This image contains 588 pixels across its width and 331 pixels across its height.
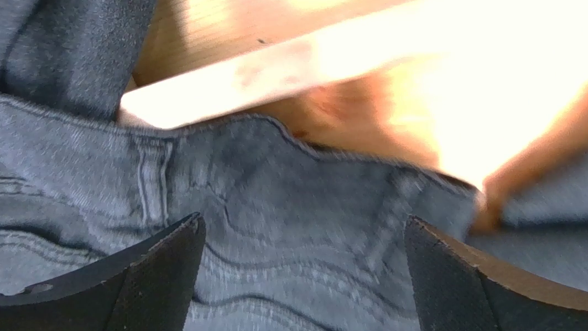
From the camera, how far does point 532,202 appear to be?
0.522 ft

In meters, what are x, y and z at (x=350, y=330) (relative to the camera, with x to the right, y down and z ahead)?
(0.031, 0.091, 0.194)

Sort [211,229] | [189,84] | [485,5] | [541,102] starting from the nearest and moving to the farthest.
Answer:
[485,5]
[189,84]
[541,102]
[211,229]

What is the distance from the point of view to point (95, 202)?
155 mm

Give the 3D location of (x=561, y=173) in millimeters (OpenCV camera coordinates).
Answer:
(119, 4, 155)

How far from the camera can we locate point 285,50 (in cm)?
11.1

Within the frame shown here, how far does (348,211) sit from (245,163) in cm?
5.5

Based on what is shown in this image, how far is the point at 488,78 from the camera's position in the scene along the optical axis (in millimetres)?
150

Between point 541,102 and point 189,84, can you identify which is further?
point 541,102

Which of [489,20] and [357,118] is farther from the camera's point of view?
[357,118]

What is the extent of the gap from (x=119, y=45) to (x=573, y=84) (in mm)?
178

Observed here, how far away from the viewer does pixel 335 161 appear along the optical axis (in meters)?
0.168

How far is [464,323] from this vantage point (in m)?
0.089

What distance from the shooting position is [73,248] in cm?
20.3

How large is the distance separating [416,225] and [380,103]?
61 mm

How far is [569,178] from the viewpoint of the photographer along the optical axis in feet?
0.499

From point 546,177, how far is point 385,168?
0.074 m

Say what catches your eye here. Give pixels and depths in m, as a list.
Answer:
- trousers (278, 204): 0.178 m
